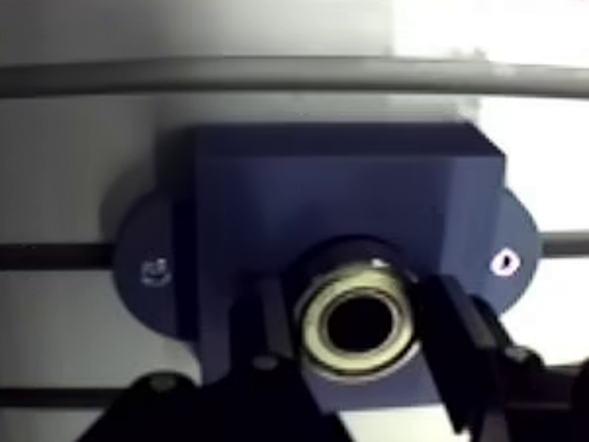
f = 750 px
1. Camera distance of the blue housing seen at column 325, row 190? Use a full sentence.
The z-distance from the camera to the blue housing seen at column 325, row 190 is 6.8 inches.
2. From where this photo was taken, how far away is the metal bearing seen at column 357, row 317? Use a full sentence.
The distance between the lens and the metal bearing seen at column 357, row 317 is 7.1 inches.
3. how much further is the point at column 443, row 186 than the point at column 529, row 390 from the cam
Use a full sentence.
Measured from the camera, the point at column 443, row 186 sits behind the point at column 529, row 390 by 2.0 inches.
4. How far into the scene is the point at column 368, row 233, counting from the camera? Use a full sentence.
The distance from the camera to the point at column 368, row 233 is 7.1 inches.
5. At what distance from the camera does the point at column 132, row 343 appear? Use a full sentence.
The depth of the point at column 132, row 343 is 8.4 inches.
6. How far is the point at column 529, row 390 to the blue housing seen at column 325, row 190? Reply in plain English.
Straight-line distance, the point at column 529, row 390 to the blue housing seen at column 325, row 190: 2.7 inches.
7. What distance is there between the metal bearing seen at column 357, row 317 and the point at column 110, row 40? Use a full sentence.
The direct distance between the metal bearing seen at column 357, row 317 and the point at column 110, row 40 works out to 3.5 inches.
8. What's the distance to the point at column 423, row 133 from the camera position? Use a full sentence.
The distance between the lens and the point at column 423, row 133 is 7.3 inches.
